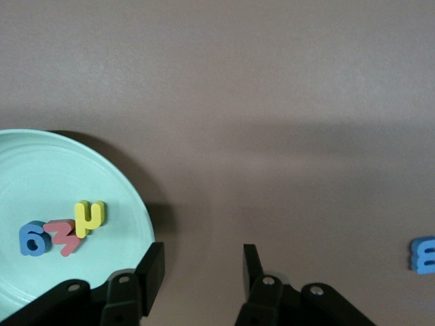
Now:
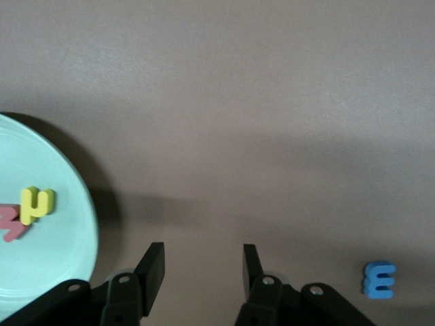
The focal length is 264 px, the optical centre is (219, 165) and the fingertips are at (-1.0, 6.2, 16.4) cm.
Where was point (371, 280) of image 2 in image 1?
[419, 256]
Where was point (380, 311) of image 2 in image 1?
[430, 284]
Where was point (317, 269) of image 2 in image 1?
[363, 251]
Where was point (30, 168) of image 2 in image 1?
[81, 182]
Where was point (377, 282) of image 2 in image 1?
[425, 257]
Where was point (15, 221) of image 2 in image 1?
[71, 235]
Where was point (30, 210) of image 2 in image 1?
[84, 223]
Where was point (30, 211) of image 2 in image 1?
[84, 224]
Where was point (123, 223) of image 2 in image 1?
[176, 227]
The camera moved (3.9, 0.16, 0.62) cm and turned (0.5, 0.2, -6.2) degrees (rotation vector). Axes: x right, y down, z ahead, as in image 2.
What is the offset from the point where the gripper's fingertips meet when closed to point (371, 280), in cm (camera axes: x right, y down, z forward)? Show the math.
Match in image 1: (419, 256)
Lens distortion: small
With the camera's turn undone = (419, 256) rotated by (-0.5, -0.2, 6.2) degrees = (407, 279)
Shift in x = 407 - 371 = 36 px
Pixels from centre = 407 - 219 = 188 px
Depth = (focal length × move right - pixels from centre × move ahead) / shift = (264 × 3.9 - 188 × 0.62) / 36 = (1029.6 - 116.56) / 36 = 913.04 / 36 = 25.4 cm
Right of the camera ≈ 14.8 cm
Down from the camera ≈ 11.2 cm
Offset = (right, down, depth) - fingertips = (14.8, 11.2, 25.4) - (-1.0, 6.2, 16.4) = (15.8, 5.0, 9.0) cm
Between the fingers? no
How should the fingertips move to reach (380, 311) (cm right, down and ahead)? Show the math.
Match in image 1: (430, 284)
Lens distortion: small
With the camera's turn undone = (430, 284) rotated by (-0.5, -0.2, 6.2) degrees = (415, 309)
Shift in x = 415 - 380 = 35 px
Pixels from centre = 415 - 219 = 196 px
Depth = (focal length × move right - pixels from centre × move ahead) / shift = (264 × 3.9 - 196 × 0.62) / 35 = (1029.6 - 121.52) / 35 = 908.08 / 35 = 25.9 cm
Right of the camera ≈ 16.0 cm
Down from the camera ≈ 14.4 cm
Offset = (right, down, depth) - fingertips = (16.0, 14.4, 25.9) - (-1.0, 6.2, 16.4) = (17.0, 8.2, 9.5) cm
Between the fingers? no
